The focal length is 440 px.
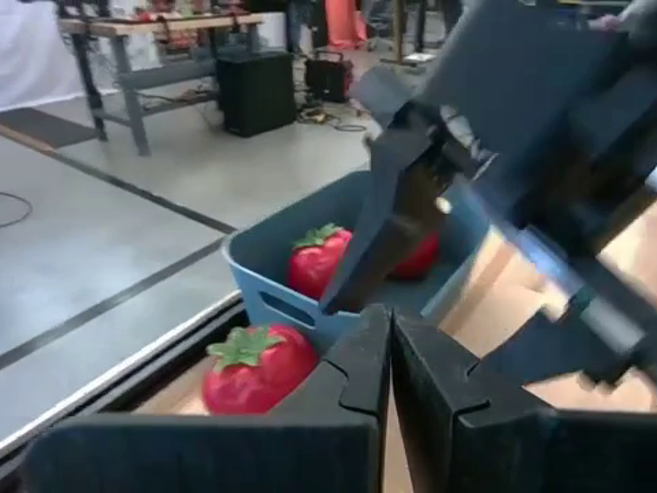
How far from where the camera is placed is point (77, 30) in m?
3.403

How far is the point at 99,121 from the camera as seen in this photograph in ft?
12.685

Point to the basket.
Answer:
(270, 267)

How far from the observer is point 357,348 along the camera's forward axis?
0.254ft

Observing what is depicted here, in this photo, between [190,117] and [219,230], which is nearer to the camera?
[219,230]

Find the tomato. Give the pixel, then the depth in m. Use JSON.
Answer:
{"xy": [253, 370], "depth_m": 0.244}

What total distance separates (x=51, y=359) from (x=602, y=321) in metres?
1.851

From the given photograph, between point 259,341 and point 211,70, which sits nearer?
point 259,341

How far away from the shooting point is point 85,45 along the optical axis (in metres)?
3.567

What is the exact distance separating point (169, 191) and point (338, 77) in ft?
8.075

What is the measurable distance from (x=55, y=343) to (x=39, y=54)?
397.8cm

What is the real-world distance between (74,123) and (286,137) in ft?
6.656

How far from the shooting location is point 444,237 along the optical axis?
0.409m

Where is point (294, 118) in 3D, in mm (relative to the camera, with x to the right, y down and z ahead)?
(-311, -1203, 4199)

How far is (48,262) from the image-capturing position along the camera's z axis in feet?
7.125

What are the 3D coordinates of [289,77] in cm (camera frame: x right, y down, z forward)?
(-34.1, -149.6, 395.1)

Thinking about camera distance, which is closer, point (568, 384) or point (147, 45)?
point (568, 384)

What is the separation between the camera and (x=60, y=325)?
176.6cm

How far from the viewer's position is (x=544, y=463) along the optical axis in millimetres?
38
